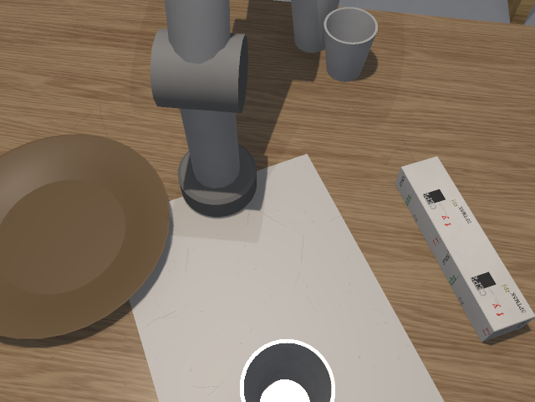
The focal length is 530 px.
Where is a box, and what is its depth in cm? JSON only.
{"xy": [463, 250], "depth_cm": 54.6}
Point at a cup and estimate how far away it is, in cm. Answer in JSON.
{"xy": [350, 30], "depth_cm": 70.2}
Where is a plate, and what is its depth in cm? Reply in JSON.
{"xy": [75, 232], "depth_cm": 59.5}
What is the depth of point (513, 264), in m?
0.578
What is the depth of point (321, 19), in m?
0.686
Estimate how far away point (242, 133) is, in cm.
67.1
